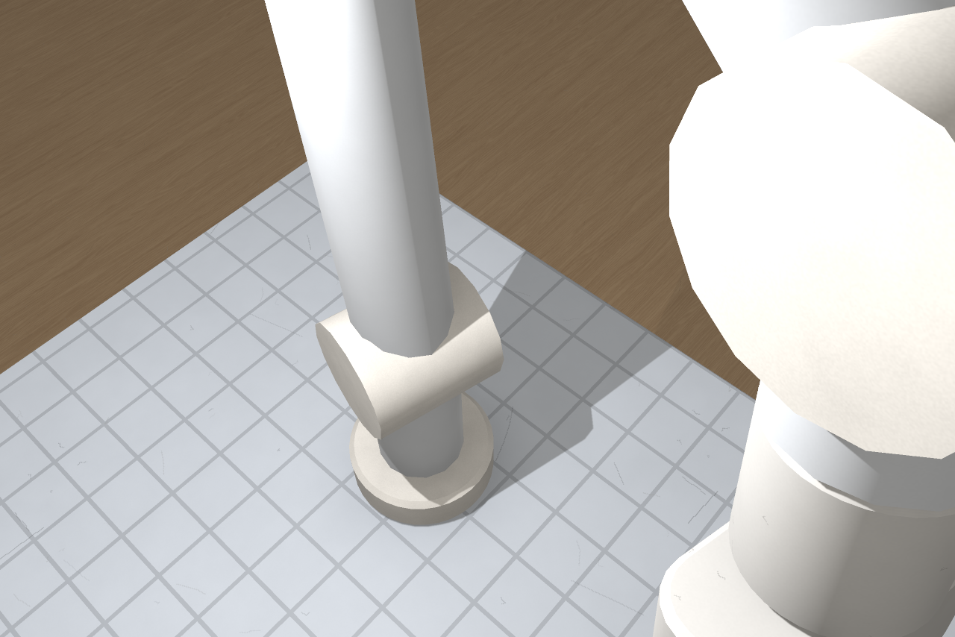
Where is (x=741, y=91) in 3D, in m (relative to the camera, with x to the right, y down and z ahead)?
(0.047, -0.041, 0.158)

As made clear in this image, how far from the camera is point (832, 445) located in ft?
0.65

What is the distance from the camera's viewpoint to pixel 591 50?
2.13m

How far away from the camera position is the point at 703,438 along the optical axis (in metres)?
0.68

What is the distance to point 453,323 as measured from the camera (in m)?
0.52

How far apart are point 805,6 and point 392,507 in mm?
518

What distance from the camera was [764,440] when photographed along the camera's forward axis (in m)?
0.22

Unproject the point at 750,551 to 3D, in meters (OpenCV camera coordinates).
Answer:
(0.077, 0.066, 0.247)

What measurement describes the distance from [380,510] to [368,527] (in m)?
0.02

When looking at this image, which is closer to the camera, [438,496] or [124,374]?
[438,496]

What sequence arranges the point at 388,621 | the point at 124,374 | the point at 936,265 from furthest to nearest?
the point at 124,374
the point at 388,621
the point at 936,265

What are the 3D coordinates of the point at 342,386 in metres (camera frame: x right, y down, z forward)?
(-0.086, 0.043, 0.557)

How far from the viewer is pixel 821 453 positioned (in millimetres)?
202

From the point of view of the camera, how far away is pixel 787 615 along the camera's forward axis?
0.24m

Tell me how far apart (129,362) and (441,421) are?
0.31m

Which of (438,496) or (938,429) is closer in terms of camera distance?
(938,429)

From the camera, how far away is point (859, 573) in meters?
0.22

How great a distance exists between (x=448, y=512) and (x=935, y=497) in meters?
0.46

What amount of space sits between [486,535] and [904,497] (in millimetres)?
462

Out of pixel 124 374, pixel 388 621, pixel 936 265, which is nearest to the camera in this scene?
pixel 936 265

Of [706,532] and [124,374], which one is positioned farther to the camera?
[124,374]

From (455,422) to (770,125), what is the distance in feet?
1.49

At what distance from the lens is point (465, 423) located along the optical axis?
65.1cm
